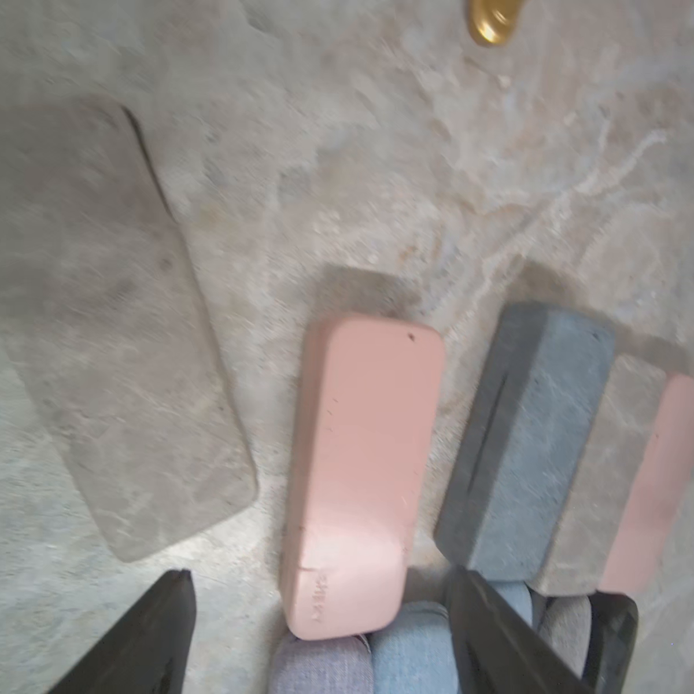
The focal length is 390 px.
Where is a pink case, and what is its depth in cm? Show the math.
Position in the image: (354, 469)
Edges: (330, 638), (380, 317)
Size in the image = sqrt((380 - 330)^2 + (638 - 317)^2) = 325 px
True size ≈ 16.3 cm
Distance = focal length * true size / size in the image = 390 * 16.3 / 325 = 19.6 cm
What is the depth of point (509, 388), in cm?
23.7
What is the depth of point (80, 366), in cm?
14.2
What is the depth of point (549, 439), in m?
0.242
